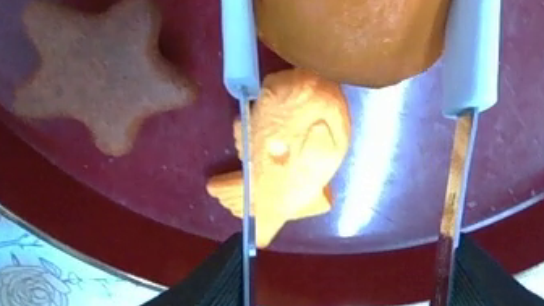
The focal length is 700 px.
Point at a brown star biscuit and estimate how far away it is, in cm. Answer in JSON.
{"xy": [106, 81], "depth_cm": 19.8}
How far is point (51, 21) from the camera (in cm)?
18.7
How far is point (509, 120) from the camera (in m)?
0.242
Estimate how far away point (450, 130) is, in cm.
24.0
